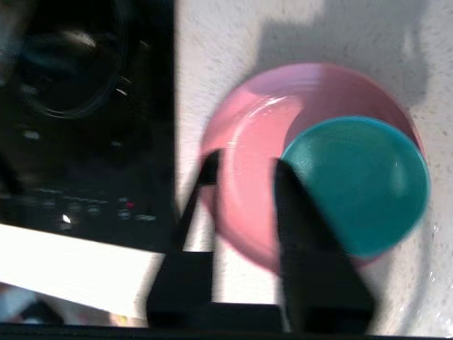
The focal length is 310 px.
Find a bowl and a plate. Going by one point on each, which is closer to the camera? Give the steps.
Bowl: pixel (357, 183), depth ≈ 26.0 cm
Plate: pixel (253, 123), depth ≈ 29.8 cm
Compare the depths: 26.0 < 29.8
Closer to the camera: bowl
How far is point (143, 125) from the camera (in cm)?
34.2
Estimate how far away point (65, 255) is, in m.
0.423
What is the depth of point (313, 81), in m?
0.268
